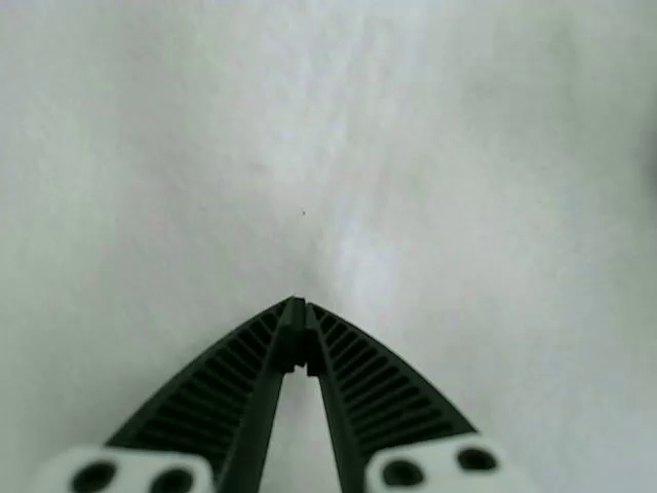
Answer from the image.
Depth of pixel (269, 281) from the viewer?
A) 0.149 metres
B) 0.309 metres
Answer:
A
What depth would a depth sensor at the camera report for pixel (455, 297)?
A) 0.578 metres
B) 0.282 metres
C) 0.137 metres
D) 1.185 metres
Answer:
C
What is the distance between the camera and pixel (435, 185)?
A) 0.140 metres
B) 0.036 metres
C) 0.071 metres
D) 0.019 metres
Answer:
A
